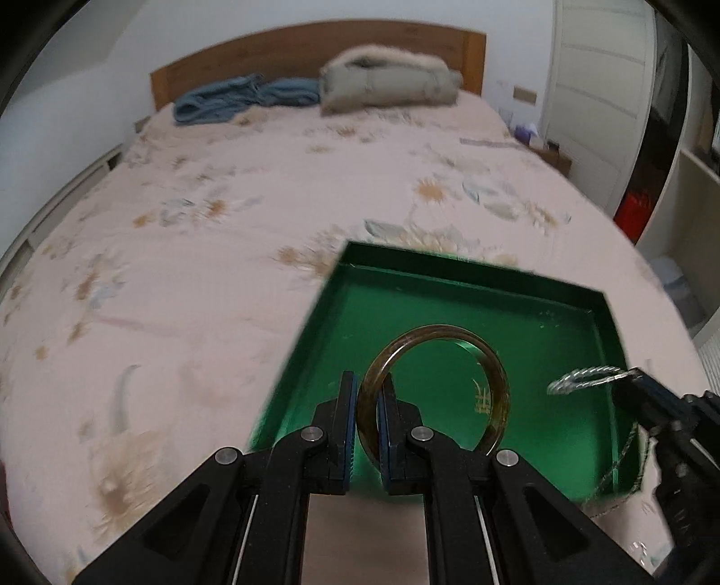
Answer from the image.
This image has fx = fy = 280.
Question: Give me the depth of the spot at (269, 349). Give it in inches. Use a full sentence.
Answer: The estimated depth of the spot at (269, 349) from the camera is 8.9 in.

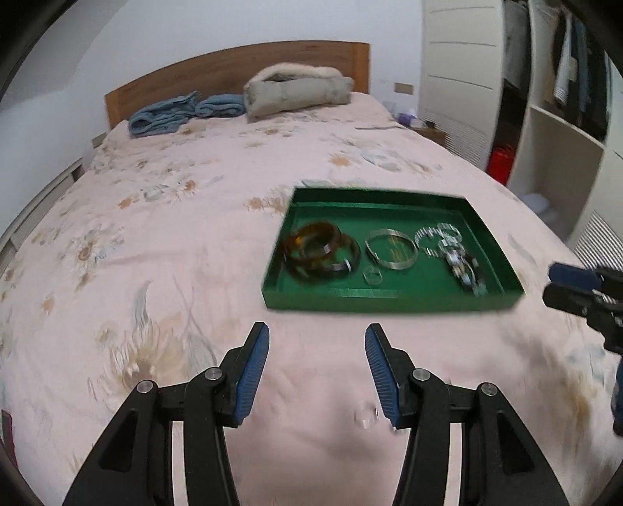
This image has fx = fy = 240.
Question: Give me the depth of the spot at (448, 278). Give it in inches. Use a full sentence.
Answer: The estimated depth of the spot at (448, 278) from the camera is 10.4 in.

